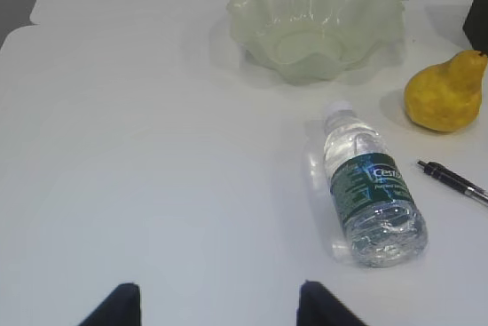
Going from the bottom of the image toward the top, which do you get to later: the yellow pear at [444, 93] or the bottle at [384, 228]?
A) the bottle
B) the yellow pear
B)

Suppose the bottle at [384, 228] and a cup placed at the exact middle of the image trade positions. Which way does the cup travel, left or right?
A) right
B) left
A)

